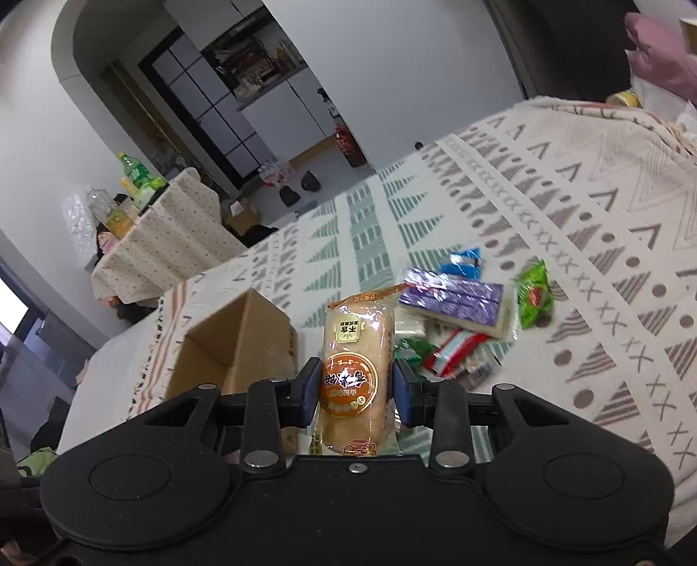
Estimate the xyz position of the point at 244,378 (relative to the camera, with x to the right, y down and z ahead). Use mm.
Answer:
(-111, 90, 294)

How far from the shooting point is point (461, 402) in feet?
0.264

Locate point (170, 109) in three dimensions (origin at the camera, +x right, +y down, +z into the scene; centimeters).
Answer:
(-191.2, -180.2, 254.6)

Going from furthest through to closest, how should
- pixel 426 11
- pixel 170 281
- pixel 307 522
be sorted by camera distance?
1. pixel 426 11
2. pixel 170 281
3. pixel 307 522

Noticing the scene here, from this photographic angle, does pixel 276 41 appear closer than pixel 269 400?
No

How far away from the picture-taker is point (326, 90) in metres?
1.291

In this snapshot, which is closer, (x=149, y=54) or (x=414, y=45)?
(x=414, y=45)

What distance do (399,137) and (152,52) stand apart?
2.808 m

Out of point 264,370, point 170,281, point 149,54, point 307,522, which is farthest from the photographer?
point 149,54

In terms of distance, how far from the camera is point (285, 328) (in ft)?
1.351

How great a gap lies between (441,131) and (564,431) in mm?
1654

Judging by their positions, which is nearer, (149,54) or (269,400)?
(269,400)

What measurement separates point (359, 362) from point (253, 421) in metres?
0.066

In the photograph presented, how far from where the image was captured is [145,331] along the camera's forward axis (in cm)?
83.5

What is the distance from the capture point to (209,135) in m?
2.829

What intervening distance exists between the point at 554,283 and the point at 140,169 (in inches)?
49.55

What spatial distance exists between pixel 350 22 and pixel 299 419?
5.051ft

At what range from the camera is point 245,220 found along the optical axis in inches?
81.83

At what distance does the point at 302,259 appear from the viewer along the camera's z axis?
1.969 ft

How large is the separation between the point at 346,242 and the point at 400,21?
1225mm

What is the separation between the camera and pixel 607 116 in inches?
13.24

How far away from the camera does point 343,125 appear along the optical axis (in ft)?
6.041

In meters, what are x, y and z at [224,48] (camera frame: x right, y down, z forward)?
(-1.212, -2.154, 2.166)
